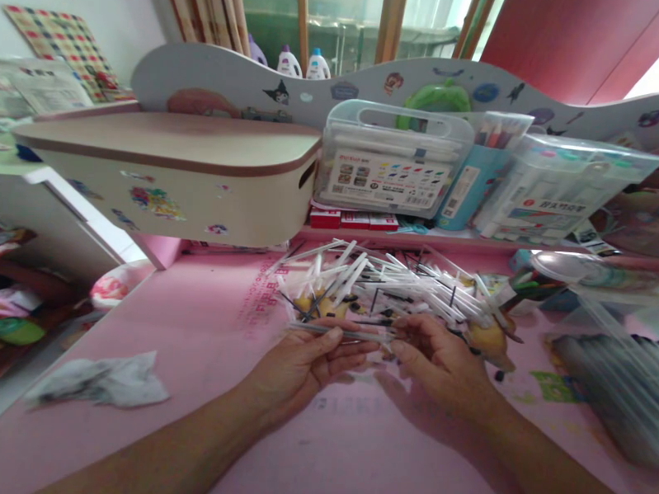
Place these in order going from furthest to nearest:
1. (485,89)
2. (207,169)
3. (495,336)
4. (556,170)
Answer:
1. (495,336)
2. (485,89)
3. (556,170)
4. (207,169)

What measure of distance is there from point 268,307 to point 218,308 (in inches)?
2.77

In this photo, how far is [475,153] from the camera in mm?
258

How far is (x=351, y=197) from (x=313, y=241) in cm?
21.8

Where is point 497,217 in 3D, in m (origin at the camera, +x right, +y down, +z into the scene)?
(0.206, -0.047, 0.292)

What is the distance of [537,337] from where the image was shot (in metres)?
0.37

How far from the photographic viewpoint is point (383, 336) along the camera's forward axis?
29.6 centimetres

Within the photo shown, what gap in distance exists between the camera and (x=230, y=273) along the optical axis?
46.1cm

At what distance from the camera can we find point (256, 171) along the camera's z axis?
0.674 ft

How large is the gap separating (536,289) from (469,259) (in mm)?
152

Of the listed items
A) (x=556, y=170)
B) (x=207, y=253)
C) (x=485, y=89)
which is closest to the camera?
(x=556, y=170)

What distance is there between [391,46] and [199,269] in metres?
2.44

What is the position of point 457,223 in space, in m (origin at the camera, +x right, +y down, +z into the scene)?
(0.177, -0.043, 0.336)

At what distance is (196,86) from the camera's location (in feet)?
0.98

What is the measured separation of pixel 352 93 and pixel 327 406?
47.4 cm

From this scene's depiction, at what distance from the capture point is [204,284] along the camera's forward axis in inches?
17.44

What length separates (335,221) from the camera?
32.6 cm

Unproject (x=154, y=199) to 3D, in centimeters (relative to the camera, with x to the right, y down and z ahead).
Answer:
(-15.5, -5.8, 24.0)

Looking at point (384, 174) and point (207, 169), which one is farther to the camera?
point (384, 174)

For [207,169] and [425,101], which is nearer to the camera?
[207,169]

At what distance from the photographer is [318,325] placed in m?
0.31

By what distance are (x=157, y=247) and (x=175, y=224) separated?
0.19 meters

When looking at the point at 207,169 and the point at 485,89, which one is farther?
the point at 485,89
